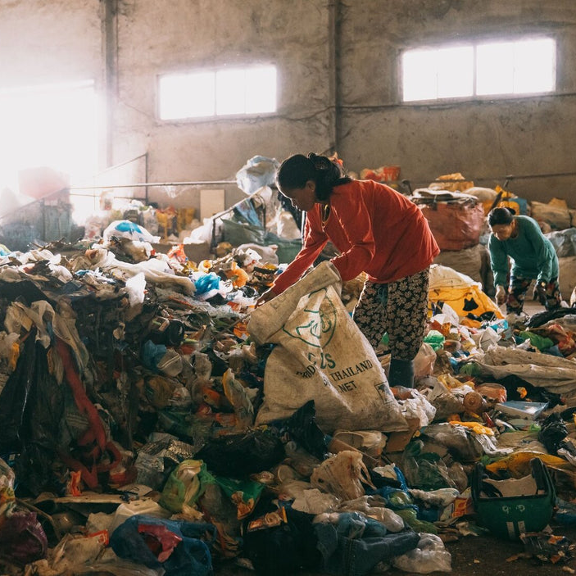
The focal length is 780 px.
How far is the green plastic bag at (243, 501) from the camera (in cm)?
296.3
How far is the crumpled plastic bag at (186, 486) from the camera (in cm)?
300.6
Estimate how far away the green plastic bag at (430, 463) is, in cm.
337.1
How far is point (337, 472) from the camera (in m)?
3.07
